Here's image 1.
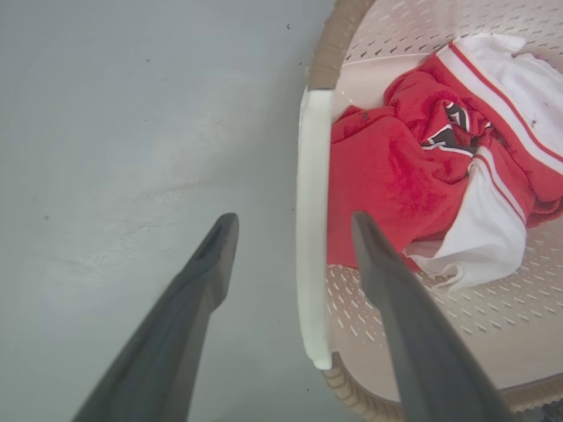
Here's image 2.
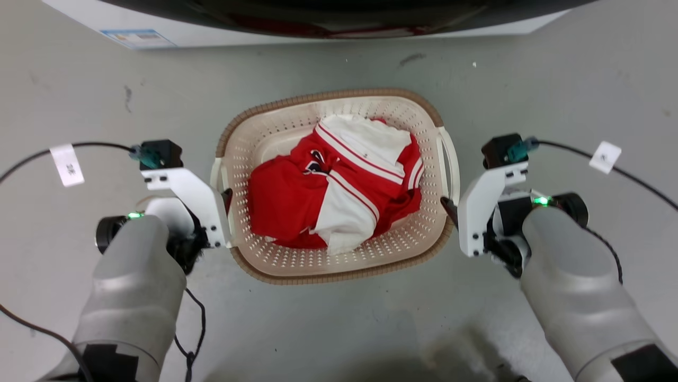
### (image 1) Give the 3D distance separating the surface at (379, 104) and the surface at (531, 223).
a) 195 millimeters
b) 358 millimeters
a

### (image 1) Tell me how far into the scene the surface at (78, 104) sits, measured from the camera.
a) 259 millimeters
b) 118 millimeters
a

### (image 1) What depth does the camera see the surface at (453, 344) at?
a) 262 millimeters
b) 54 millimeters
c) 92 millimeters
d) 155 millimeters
b

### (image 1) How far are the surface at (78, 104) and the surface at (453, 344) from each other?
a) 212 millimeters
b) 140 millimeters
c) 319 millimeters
c

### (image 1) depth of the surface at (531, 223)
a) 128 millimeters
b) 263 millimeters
b

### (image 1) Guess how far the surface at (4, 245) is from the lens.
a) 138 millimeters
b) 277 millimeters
b

